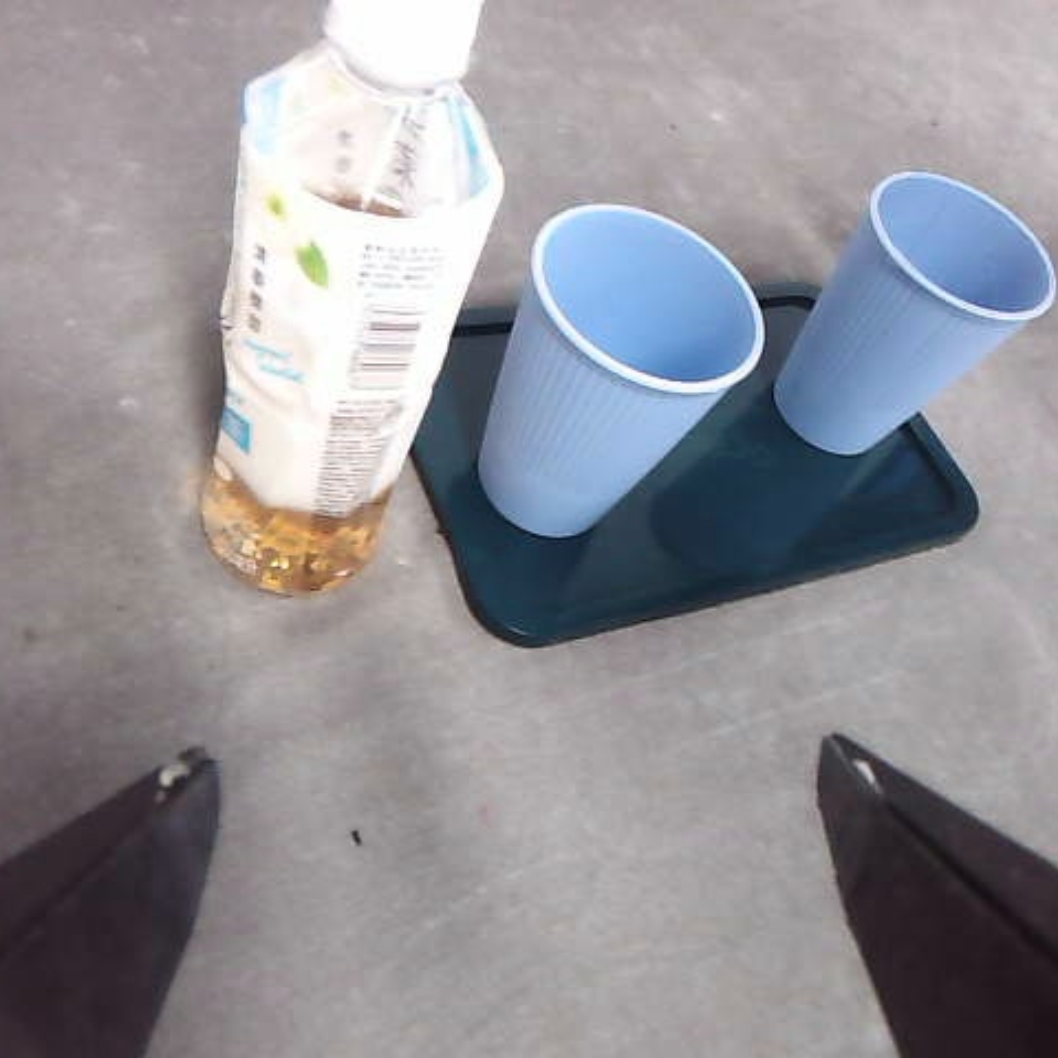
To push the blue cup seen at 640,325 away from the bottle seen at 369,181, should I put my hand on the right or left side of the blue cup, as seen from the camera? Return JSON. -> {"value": "left"}
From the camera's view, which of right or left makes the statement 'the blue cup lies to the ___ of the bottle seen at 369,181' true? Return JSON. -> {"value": "right"}
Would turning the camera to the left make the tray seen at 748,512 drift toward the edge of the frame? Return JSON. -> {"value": "yes"}
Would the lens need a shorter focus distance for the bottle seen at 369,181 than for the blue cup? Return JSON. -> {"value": "yes"}
